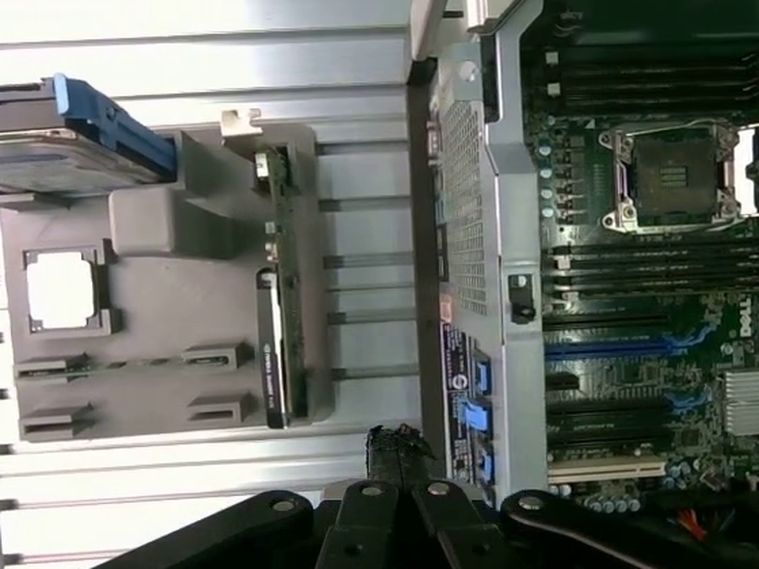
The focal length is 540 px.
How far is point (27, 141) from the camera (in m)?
0.224
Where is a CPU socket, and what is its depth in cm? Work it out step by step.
Location: (674, 172)
Endpoints: (614, 181), (732, 177)
Size in pixels = sqrt((732 - 614)^2 + (181 - 177)^2) = 118 px
Actual size ≈ 8.1 cm
Depth = focal length * actual size / size in pixels = 540 * 8.1 / 118 = 37.1 cm
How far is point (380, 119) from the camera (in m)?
0.375
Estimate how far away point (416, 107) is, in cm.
35.8
